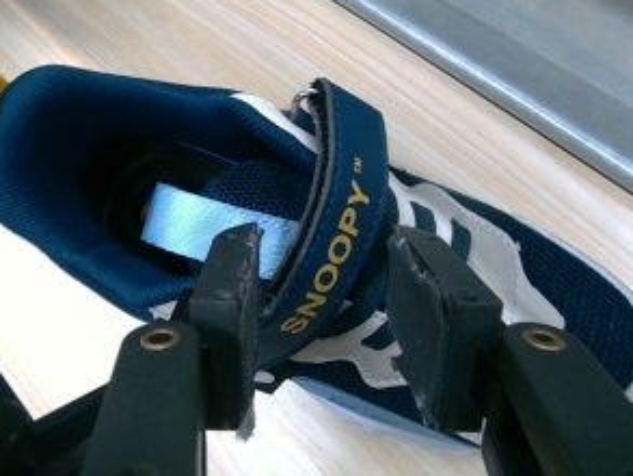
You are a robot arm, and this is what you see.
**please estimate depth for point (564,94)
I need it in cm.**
20.5 cm, roughly.

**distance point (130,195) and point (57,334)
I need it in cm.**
Around 9.7 cm, point to point.

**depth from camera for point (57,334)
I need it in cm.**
It's roughly 20.9 cm from the lens.

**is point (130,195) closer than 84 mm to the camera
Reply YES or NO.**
NO.

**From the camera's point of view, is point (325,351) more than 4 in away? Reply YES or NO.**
YES.

